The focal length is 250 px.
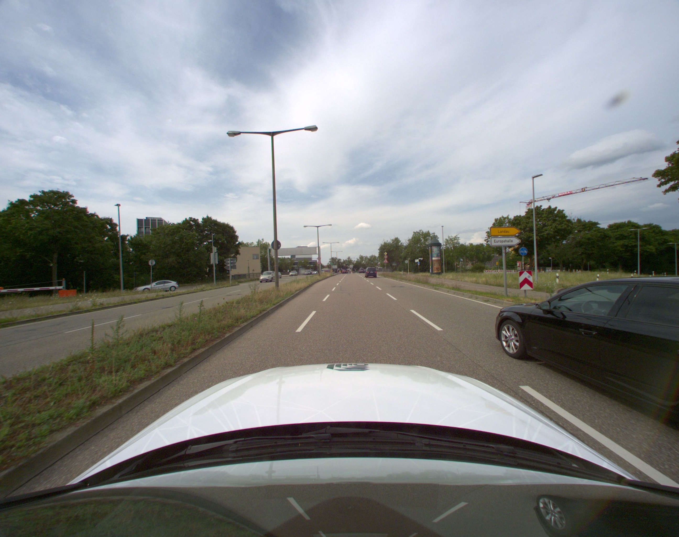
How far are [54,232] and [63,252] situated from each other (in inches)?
140

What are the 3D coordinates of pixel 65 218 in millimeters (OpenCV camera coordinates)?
(-29337, -4998, 26757)

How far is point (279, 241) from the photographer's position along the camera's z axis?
1574 centimetres

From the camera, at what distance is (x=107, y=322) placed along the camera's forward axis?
908cm

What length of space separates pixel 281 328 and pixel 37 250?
3618cm

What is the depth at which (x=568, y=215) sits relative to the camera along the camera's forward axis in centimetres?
4895

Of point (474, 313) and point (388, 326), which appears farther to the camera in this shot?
point (474, 313)

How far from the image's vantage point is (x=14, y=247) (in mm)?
26468

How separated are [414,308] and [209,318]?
6759mm

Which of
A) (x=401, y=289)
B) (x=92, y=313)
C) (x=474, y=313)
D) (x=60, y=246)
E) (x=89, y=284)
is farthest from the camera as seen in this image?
(x=89, y=284)

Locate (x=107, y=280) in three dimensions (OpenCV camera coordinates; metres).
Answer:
(-32.57, 1.79, 34.95)

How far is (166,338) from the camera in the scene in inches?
199

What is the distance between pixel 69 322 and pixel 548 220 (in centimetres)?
6735

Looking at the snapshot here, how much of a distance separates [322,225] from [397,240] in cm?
3115

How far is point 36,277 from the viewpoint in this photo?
103 ft

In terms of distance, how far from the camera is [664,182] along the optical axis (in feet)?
61.9

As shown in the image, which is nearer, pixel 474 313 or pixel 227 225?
pixel 474 313

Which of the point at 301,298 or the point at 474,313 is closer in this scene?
the point at 474,313

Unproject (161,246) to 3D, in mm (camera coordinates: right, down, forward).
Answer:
(-27231, -3036, 37917)

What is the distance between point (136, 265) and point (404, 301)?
142 feet

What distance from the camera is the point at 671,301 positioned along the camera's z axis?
229cm

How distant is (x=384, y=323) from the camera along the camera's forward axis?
6953 mm

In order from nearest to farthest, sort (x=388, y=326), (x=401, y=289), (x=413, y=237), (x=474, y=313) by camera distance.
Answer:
(x=388, y=326)
(x=474, y=313)
(x=401, y=289)
(x=413, y=237)
